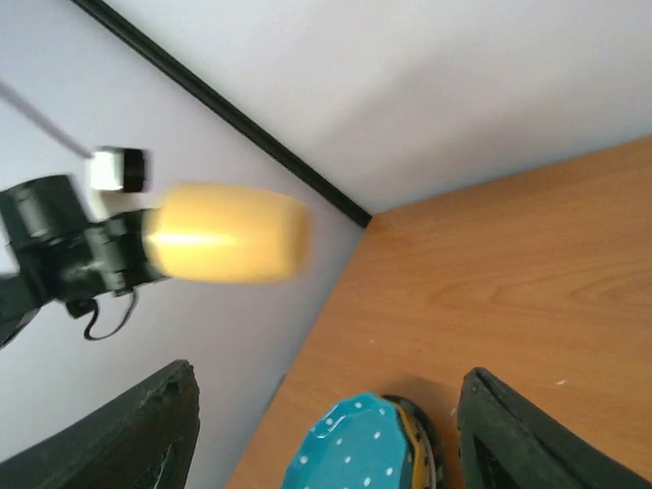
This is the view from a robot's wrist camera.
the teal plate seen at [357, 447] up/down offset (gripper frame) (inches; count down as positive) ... 12.5
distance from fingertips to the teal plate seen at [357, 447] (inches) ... 15.0
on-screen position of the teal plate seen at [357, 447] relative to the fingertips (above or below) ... below
